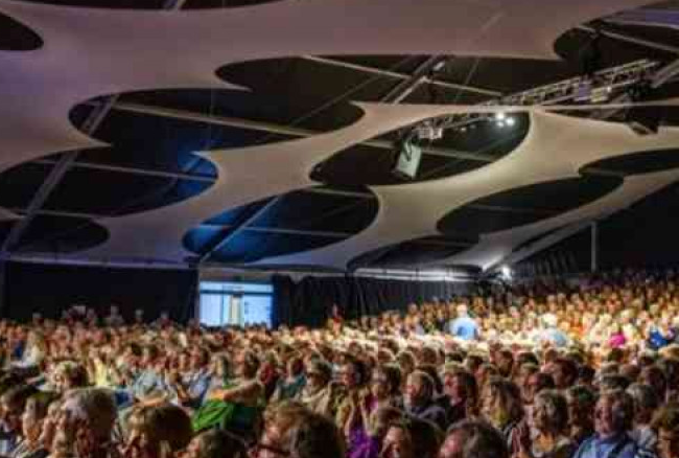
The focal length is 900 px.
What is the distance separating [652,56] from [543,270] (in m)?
10.7

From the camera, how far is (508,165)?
554 inches

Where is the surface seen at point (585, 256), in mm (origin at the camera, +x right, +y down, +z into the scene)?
(5229, 588, 18989)

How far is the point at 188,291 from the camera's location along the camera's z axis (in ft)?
59.9

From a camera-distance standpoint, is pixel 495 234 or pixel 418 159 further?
pixel 495 234

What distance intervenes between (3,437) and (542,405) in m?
2.77

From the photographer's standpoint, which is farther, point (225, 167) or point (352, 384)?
point (225, 167)

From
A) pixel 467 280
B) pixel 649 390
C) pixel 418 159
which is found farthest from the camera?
pixel 467 280

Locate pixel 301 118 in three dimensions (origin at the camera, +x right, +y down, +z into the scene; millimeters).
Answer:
(-461, -1338, 11048)

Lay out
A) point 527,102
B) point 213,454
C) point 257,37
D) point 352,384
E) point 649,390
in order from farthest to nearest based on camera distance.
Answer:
point 527,102 → point 257,37 → point 352,384 → point 649,390 → point 213,454

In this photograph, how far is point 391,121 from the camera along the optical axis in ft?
35.1

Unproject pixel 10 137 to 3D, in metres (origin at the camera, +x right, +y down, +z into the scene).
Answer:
(-3.77, -1.05, 10.52)

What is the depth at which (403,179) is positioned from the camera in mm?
14642

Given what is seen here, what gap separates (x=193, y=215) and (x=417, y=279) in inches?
284

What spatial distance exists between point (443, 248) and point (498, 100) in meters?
8.71

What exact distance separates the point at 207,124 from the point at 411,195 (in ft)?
16.5

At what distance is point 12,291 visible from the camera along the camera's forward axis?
1681cm

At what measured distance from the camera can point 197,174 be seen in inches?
529

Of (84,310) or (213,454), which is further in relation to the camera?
(84,310)

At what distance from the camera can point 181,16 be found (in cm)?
665

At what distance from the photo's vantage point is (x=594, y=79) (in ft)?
32.4

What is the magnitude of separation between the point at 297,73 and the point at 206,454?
7.50 metres

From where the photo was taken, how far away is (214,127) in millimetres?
11390
